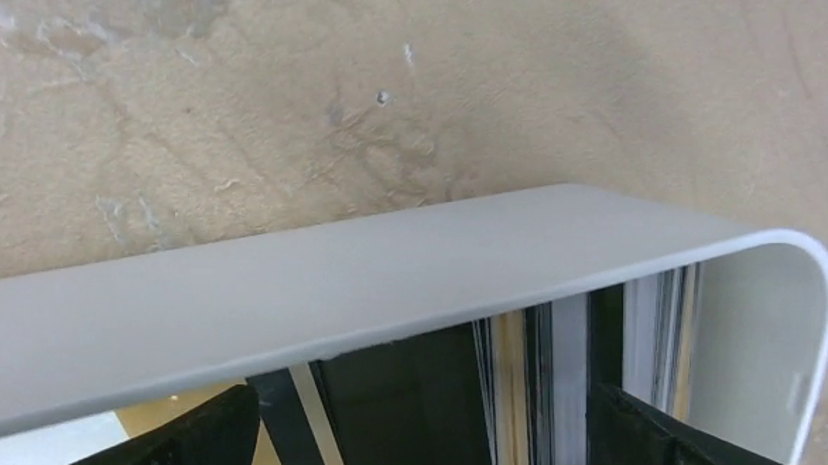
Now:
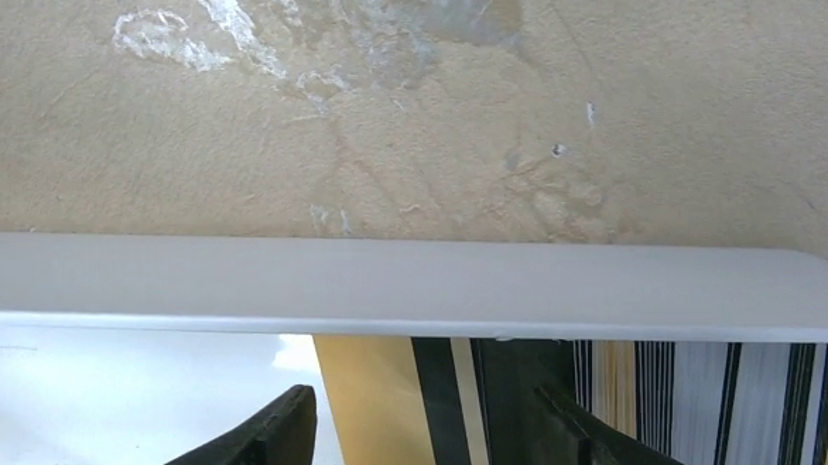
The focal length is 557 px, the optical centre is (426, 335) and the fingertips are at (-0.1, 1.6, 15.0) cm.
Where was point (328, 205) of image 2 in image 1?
[120, 194]
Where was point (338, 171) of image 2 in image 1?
[124, 150]
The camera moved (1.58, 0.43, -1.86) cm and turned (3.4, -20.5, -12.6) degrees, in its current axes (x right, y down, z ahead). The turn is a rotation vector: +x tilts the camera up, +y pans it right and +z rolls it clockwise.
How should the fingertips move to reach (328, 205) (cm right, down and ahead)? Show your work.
In image 1: (120, 194)
Lens distortion: small
Without the rotation = (120, 194) rotated by (-3.4, 20.5, 12.6) degrees = (375, 206)
Disparity in x = 375 − 328 = 47 px
Pixels from centre = 375 − 426 = -51 px
Depth = (focal length × move right − pixels from centre × move ahead) ÷ disparity = (557 × 1.58 − (-51) × (-1.86)) ÷ 47 = (880.06 − 94.86) ÷ 47 = 785.2 ÷ 47 = 16.7 cm
Right of the camera = (x − centre x) × depth ÷ focal length = (328 − 426) × 16.7 ÷ 557 = -2.9 cm
Down from the camera = (y − centre y) × depth ÷ focal length = (205 − 335) × 16.7 ÷ 557 = -3.9 cm
From the fingertips = (right, down, depth) − fingertips = (-2.9, -3.9, 16.7) − (-0.1, 1.6, 15.0) = (-2.8, -5.5, 1.7) cm
If I closed now, would that point be between the fingertips? no
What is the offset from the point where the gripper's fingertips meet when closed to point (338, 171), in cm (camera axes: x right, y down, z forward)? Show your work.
In image 1: (124, 150)
Lens distortion: small
Without the rotation = (124, 150) rotated by (-3.4, 20.5, 12.6) degrees = (387, 169)
Disparity in x = 387 − 338 = 49 px
Pixels from centre = 387 − 426 = -39 px
Depth = (focal length × move right − pixels from centre × move ahead) ÷ disparity = (557 × 1.58 − (-39) × (-1.86)) ÷ 49 = (880.06 − 72.54) ÷ 49 = 807.52 ÷ 49 = 16.5 cm
Right of the camera = (x − centre x) × depth ÷ focal length = (338 − 426) × 16.5 ÷ 557 = -2.6 cm
Down from the camera = (y − centre y) × depth ÷ focal length = (171 − 335) × 16.5 ÷ 557 = -4.9 cm
From the fingertips = (right, down, depth) − fingertips = (-2.6, -4.9, 16.5) − (-0.1, 1.6, 15.0) = (-2.5, -6.5, 1.5) cm
If I closed now, would that point be between the fingertips? no
